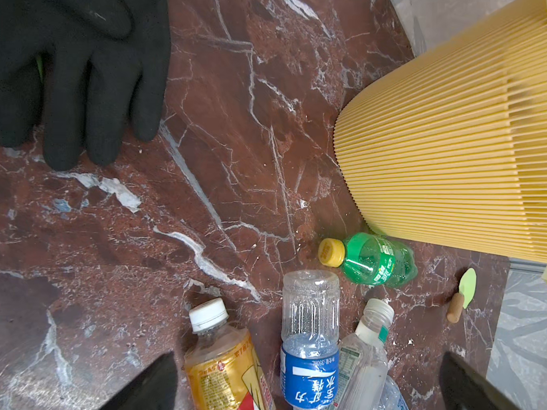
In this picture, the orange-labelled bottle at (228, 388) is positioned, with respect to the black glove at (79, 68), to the right.
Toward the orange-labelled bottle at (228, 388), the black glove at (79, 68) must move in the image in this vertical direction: down.
